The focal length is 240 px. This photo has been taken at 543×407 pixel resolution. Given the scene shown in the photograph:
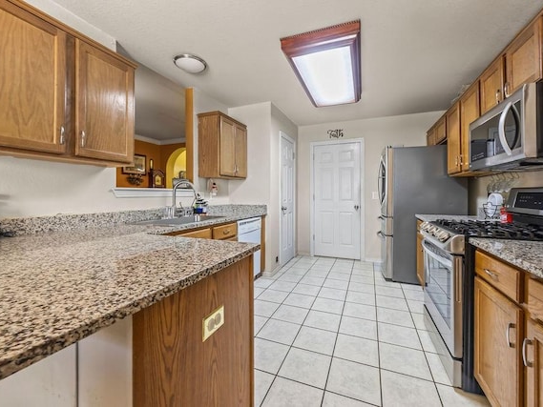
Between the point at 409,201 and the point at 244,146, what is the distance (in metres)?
2.26

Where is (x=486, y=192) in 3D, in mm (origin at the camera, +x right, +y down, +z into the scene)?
(2263, -121, 2472)

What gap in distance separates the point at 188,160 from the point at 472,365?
3.04m

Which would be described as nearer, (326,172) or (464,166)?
(464,166)

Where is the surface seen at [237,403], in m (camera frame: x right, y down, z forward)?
(-0.13, 0.75, 0.92)

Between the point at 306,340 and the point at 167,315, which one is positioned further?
the point at 306,340

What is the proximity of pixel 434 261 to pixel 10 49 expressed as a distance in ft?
9.31

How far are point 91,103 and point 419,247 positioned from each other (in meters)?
3.32

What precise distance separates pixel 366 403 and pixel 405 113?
148 inches

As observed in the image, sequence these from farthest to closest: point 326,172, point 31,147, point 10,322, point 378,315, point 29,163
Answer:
point 326,172 > point 378,315 > point 29,163 > point 31,147 > point 10,322

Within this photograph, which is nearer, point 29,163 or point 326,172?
point 29,163

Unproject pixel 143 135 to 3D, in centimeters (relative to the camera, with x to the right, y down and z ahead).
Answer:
(-282, -150, 545)

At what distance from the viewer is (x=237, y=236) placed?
272cm

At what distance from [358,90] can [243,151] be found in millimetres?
1620

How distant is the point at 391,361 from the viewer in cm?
158

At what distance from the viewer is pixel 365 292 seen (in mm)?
2685

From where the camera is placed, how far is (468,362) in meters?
1.33

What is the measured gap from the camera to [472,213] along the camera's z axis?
9.04 ft

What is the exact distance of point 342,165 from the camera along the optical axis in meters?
4.09

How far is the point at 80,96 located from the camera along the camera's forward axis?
153 centimetres

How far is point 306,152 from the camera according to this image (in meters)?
4.34

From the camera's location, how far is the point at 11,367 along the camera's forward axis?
0.34 metres

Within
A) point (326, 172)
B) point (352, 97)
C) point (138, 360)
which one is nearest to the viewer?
point (138, 360)
